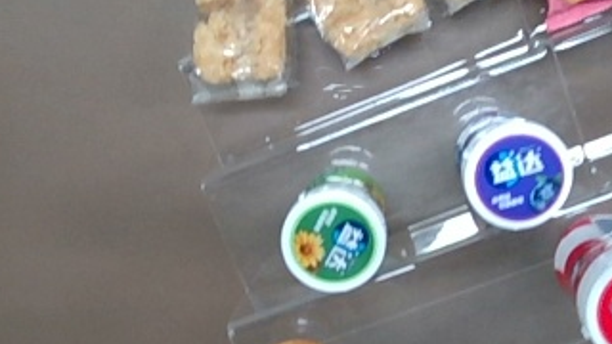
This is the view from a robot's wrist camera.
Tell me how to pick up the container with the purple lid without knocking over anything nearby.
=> Grip its sides gently, lift straight up
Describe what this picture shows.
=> A clear tiered stand holds small round containers with green, purple and red colouring, with wrapped crumbly tan snacks on the tier above, against a plain brownish-grey surface.
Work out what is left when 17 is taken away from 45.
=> 28
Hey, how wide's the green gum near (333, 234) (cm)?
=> 6 centimeters
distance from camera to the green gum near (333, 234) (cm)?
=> 38 centimeters
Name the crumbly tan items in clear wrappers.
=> Individually wrapped snack pieces
